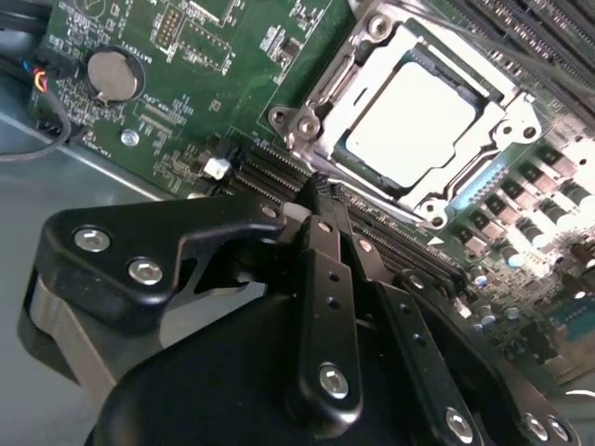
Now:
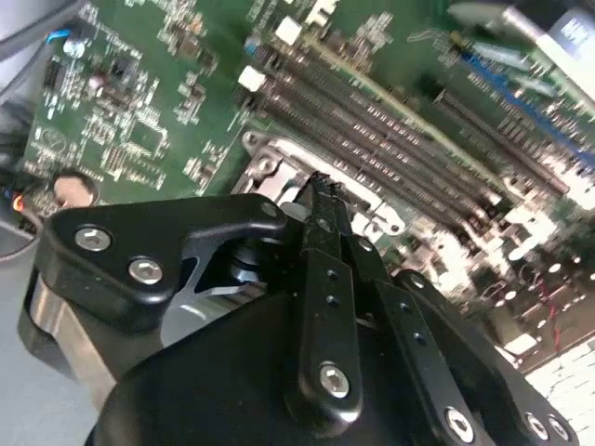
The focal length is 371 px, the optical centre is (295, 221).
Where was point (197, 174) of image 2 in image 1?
[278, 50]
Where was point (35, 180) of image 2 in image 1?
[62, 61]
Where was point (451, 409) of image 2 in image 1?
on the gripper
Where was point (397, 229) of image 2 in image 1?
[532, 133]
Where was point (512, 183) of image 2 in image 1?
out of view
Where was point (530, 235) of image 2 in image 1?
out of view
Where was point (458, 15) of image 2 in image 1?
out of view
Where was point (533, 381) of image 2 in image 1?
out of view
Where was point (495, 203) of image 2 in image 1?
out of view
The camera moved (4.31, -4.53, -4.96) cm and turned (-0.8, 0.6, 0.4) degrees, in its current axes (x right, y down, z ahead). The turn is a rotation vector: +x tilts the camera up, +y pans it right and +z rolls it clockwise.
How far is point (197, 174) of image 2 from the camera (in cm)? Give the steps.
Same point in image 1: (278, 50)
Lens distortion: small
Without the rotation = (278, 50) rotated by (0.8, -0.6, -0.4) degrees = (273, 44)
Parallax in y = 44 − 174 = -130 px
Pixels from centre = 44 − 221 = -177 px
Depth = (focal length × move down − pixels from centre × move ahead) / parallax = (371 × (-4.53) − (-177) × (-4.96)) / (-130) = (-1680.63 − 877.92) / (-130) = -2558.55 / (-130) = 19.7 cm
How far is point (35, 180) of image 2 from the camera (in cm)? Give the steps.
Same point in image 1: (62, 61)
Lens distortion: small
Without the rotation = (62, 61) rotated by (0.8, -0.6, -0.4) degrees = (54, 55)
Parallax in y = 55 − 180 = -125 px
Pixels from centre = 55 − 221 = -166 px
Depth = (focal length × move down − pixels from centre × move ahead) / parallax = (371 × (-4.53) − (-166) × (-4.96)) / (-125) = (-1680.63 − 823.36) / (-125) = -2503.99 / (-125) = 20.0 cm
